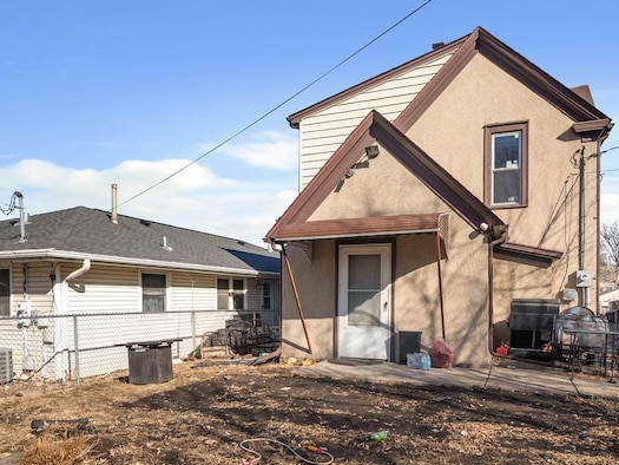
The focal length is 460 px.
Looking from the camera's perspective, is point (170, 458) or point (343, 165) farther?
point (343, 165)

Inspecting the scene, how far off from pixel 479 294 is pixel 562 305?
3.12 meters

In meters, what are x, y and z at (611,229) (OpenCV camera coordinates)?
(29.60, -0.30, 44.09)

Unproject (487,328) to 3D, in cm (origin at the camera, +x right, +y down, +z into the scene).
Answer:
(327, 176, 832)

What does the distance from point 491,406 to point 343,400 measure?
2.01 metres

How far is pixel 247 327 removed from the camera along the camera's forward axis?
1437 centimetres

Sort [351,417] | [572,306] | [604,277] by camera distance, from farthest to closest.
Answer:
[604,277]
[572,306]
[351,417]

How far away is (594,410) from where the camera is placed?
5797 millimetres

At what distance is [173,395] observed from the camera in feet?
24.1

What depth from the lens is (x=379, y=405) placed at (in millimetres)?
6280

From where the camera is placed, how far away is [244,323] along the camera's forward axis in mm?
14451

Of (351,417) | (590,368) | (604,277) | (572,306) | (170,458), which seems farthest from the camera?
(604,277)

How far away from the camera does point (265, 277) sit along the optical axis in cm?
1714

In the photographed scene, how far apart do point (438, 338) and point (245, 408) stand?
4145 mm

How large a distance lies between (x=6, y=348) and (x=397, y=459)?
29.5 feet

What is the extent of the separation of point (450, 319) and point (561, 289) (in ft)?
11.2

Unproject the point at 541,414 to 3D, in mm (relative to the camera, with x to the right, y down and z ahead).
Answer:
(2909, 2279, 5630)

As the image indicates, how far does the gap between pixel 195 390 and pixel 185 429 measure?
2289 millimetres

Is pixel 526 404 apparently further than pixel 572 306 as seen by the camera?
No

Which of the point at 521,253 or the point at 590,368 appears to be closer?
the point at 590,368

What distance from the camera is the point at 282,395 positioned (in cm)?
700

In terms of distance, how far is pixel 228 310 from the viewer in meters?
13.9

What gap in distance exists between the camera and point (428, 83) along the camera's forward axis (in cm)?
1132
